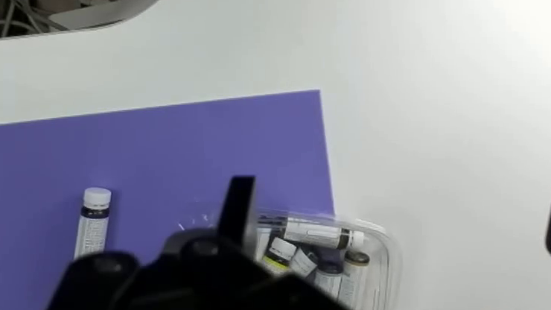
[request] How far off is the surface at [298, 148] from the surface at [4, 178], in inches?
[reply] 10.3 in.
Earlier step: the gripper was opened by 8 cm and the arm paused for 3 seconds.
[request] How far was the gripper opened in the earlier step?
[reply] 8 cm
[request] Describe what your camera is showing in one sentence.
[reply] A dark gripper is above a white surface with a purple mat, a clear plastic container of small labelled vials, and another white-capped vial lying on the mat.
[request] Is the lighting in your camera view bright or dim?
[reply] Fairly bright
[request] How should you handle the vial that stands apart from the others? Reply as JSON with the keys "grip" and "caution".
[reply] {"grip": "close gently around the sides of the vial", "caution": "avoid squeezing hard, as it may be breakable"}
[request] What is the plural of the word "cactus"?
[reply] Cacti or cactuses
